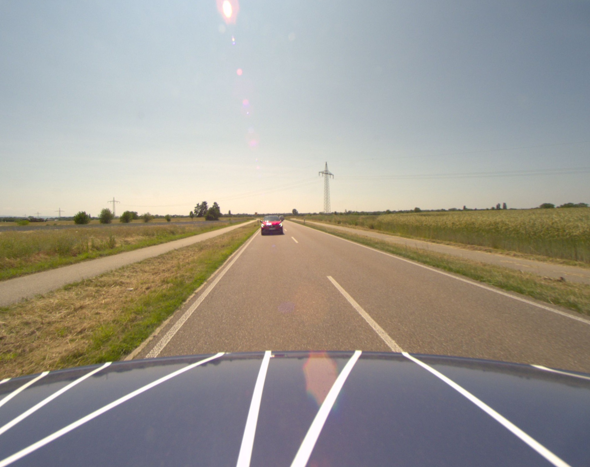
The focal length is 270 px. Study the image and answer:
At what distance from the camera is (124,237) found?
57.3 ft

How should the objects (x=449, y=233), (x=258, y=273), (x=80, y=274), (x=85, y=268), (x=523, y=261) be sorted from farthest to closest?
(x=449, y=233) → (x=523, y=261) → (x=85, y=268) → (x=80, y=274) → (x=258, y=273)

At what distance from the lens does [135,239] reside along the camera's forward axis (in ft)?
58.3

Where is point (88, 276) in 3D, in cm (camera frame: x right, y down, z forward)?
(-683, 143, 821)

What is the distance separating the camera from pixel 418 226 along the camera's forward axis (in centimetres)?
2130

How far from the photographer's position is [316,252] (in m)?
11.8

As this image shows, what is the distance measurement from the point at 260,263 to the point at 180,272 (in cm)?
268

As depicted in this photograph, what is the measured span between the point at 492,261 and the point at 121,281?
1367cm

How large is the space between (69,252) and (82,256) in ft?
1.81

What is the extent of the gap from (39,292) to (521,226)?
60.1ft

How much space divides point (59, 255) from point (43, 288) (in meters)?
6.20

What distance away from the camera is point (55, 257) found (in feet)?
34.7

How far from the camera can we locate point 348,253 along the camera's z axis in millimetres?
11563

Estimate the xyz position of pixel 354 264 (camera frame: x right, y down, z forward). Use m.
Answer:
(1.89, 1.00, 9.09)

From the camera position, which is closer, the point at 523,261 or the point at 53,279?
the point at 53,279

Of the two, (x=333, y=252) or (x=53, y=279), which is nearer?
(x=53, y=279)

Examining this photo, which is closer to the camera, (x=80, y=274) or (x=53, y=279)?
(x=53, y=279)

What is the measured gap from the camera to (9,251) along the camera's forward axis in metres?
9.13

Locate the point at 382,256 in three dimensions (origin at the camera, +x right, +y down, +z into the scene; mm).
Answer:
(3210, 860, 10534)

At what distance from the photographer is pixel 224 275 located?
25.3ft

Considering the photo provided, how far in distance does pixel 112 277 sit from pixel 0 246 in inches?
218

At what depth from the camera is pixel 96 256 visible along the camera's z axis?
11.8m

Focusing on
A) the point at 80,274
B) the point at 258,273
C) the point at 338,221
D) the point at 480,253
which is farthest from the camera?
the point at 338,221
